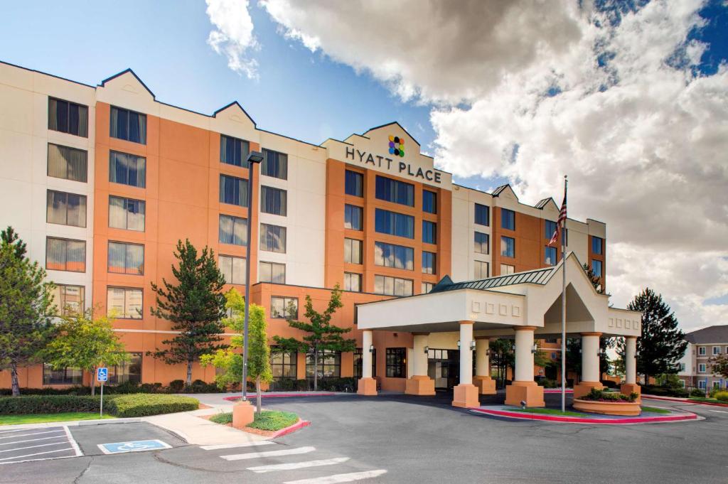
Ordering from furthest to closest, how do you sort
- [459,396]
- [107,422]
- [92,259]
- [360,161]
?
[360,161] > [92,259] > [459,396] > [107,422]

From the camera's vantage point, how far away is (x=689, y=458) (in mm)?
17703

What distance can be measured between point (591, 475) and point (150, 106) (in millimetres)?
37575

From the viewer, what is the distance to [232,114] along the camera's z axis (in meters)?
45.6

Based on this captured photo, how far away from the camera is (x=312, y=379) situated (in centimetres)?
4416

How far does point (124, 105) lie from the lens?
40.2 m

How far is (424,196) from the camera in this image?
190ft

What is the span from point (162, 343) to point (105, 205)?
33.2 feet

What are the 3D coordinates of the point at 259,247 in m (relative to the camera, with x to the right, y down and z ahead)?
(-8.38, 0.45, 45.84)

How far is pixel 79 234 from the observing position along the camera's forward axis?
125ft

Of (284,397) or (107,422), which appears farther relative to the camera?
(284,397)

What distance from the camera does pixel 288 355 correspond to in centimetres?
4381

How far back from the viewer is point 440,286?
4191 centimetres

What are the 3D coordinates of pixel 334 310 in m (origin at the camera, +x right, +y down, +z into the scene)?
(-2.26, 5.24, 44.03)

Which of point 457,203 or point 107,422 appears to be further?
point 457,203

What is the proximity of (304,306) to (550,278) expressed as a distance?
1911 centimetres

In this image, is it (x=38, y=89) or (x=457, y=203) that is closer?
(x=38, y=89)

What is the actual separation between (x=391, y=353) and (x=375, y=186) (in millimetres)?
15998

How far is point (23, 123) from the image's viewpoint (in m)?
36.6

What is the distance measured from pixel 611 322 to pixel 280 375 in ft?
78.1

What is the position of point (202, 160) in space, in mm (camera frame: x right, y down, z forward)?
(-12198, -6140, 43469)

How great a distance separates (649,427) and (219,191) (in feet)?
107

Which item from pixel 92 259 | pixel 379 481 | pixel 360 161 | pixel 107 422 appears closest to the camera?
pixel 379 481
